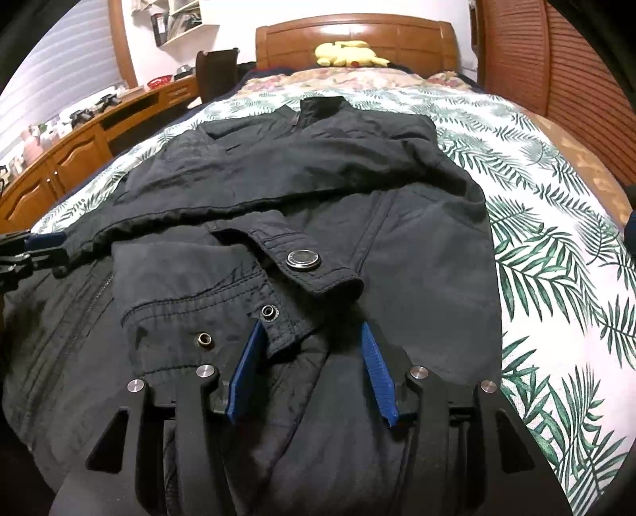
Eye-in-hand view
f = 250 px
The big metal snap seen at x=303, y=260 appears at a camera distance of 115 millimeters.
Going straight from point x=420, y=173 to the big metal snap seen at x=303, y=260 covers 149 millimeters.
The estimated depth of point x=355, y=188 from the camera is 193 millimeters.
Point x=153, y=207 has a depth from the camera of 176 millimeters.
